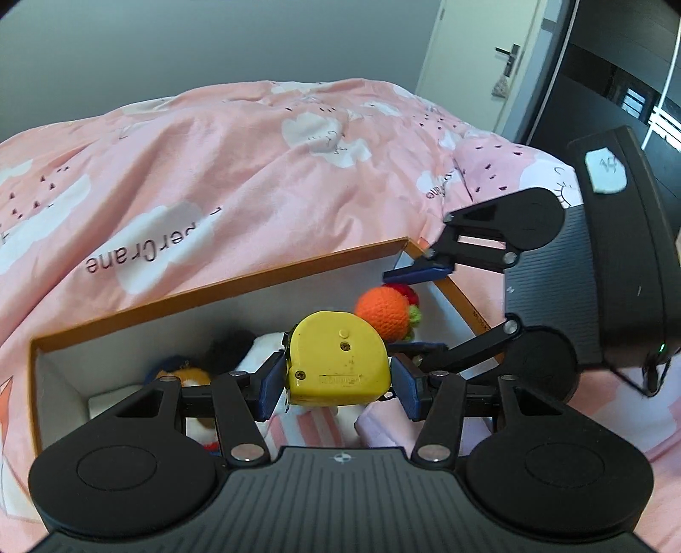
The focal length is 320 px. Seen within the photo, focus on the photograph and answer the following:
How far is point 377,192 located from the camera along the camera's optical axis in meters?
0.522

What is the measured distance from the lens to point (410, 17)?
1.698 meters

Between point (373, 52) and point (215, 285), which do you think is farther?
point (373, 52)

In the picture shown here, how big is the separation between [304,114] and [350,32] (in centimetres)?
176.0

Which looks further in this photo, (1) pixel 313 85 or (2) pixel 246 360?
(1) pixel 313 85

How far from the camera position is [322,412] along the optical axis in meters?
0.200

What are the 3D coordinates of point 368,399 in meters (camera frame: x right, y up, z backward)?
(0.013, -0.056, -0.145)

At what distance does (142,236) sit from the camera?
29.5 cm

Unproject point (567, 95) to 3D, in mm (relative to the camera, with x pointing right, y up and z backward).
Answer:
(1460, 1214, -1381)

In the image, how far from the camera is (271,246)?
34.4cm

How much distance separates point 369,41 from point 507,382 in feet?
7.901

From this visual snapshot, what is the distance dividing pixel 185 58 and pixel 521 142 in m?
2.217

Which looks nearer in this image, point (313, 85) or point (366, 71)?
point (313, 85)

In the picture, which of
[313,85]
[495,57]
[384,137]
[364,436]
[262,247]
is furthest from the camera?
[495,57]

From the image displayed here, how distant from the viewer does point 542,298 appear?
0.456 feet

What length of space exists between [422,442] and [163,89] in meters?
1.991

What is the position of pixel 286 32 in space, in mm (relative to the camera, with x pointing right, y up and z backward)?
(-339, 1526, -1462)

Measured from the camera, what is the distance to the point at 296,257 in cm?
35.1

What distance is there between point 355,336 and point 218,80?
1954mm

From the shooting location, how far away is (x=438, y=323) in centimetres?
25.7

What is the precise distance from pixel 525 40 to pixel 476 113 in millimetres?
704

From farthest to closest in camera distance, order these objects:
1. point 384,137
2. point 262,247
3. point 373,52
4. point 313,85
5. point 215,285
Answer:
point 373,52, point 313,85, point 384,137, point 262,247, point 215,285

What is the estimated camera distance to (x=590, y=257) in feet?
0.395
